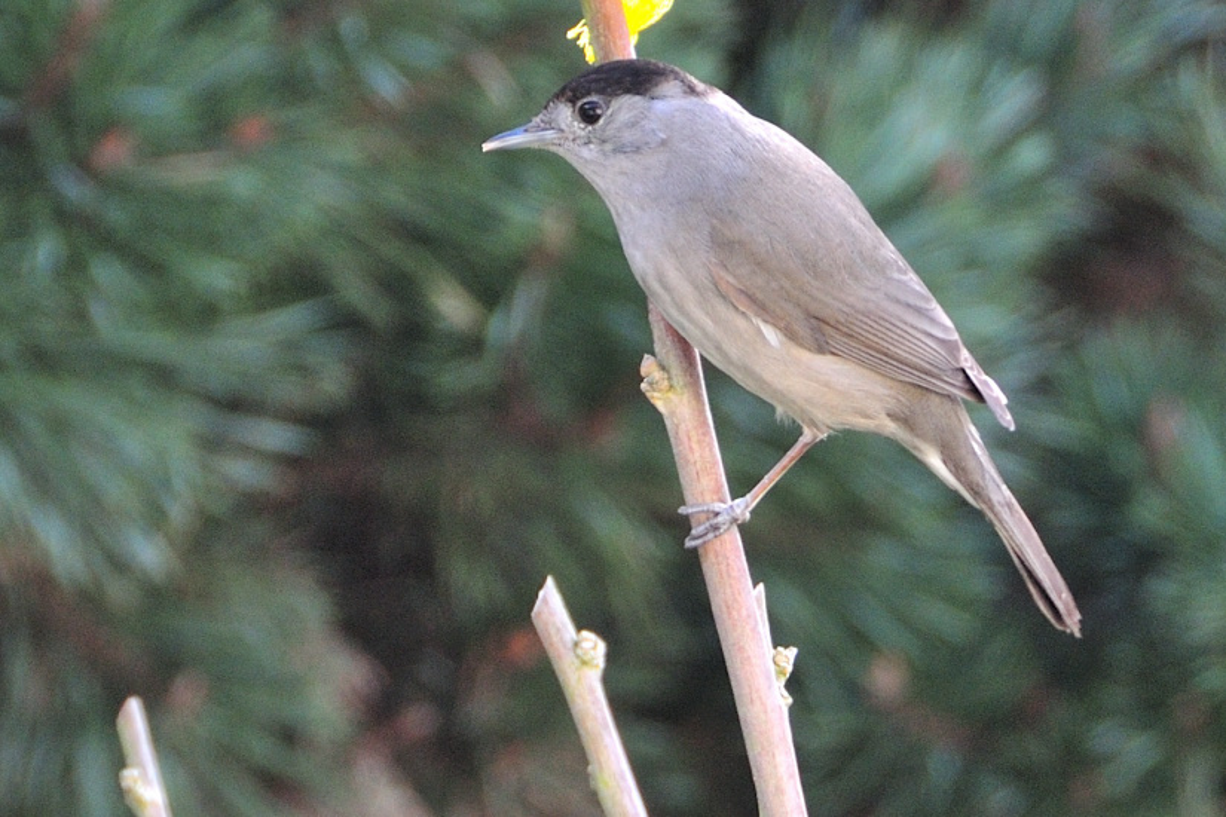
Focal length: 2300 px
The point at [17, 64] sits 38 centimeters from the camera.
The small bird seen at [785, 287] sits 40 centimeters from the camera.
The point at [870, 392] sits 40 centimeters from the camera.
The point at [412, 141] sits 43 centimeters from the camera.
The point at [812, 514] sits 45 centimeters from the camera.
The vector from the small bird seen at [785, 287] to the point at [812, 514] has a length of 7 centimeters.
